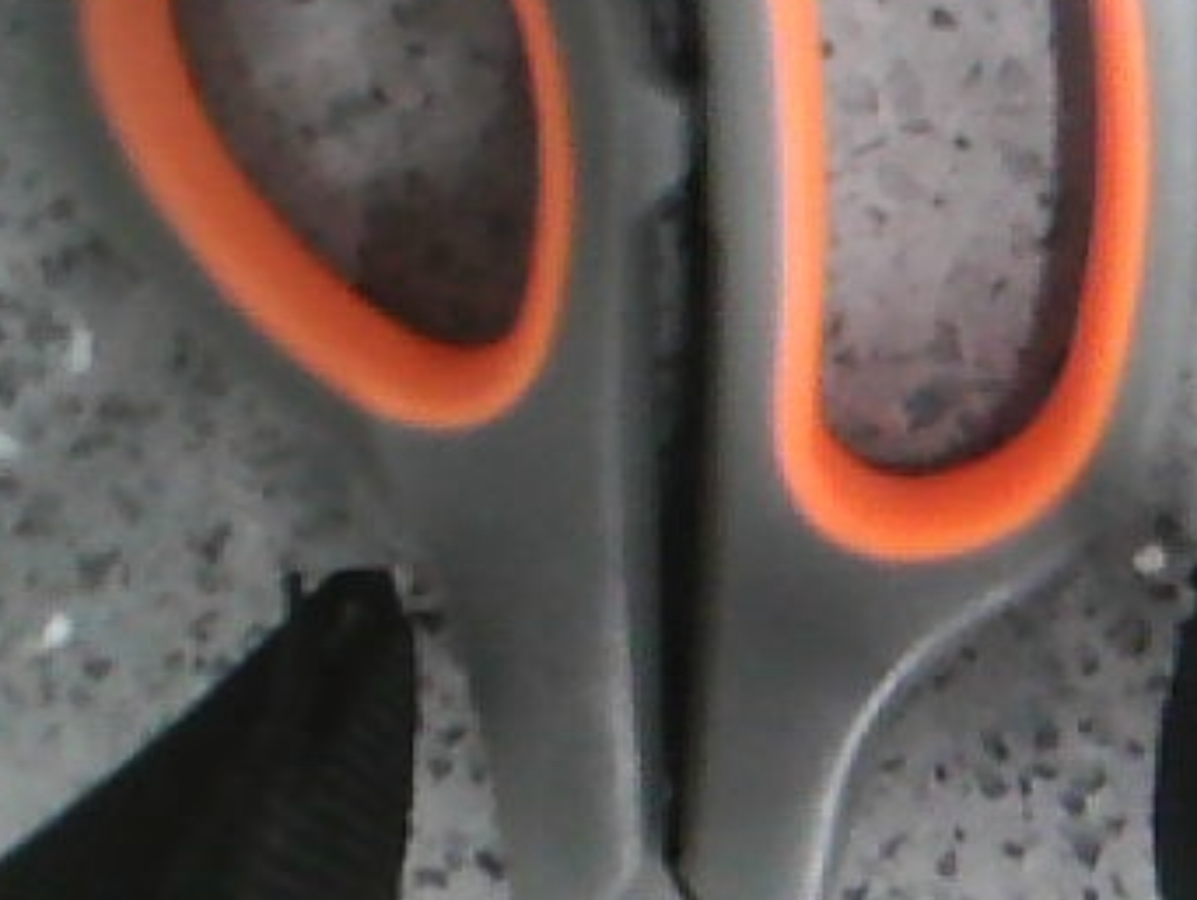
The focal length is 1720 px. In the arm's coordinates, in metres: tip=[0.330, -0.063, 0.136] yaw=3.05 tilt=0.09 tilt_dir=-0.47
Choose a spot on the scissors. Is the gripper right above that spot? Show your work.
Scissors: at (673, 737)
Where the gripper would land: (800, 631)
Error right in the picture ~ -0.009 m
Error up in the picture ~ -0.012 m
Picture right, in the arm's axes = (cos(yaw), sin(yaw)) = (cos(3.05), sin(3.05)) = (-0.996, 0.091)
Picture up, in the arm's axes = (-sin(yaw), cos(yaw)) = (-0.091, -0.996)
Move = error right * picture right + error up * picture up = -0.009 * (-0.996, 0.091) + (-0.012) * (-0.091, -0.996) = (0.010, 0.011) m
Target = tip + move = (0.330, -0.063) + (0.010, 0.011) = (0.340, -0.052) m
Distance to move = sqrt(0.010**2 + 0.011**2) = 0.015 m
Lined up (within 0.02 m)? 0.015 < 0.02, so yes
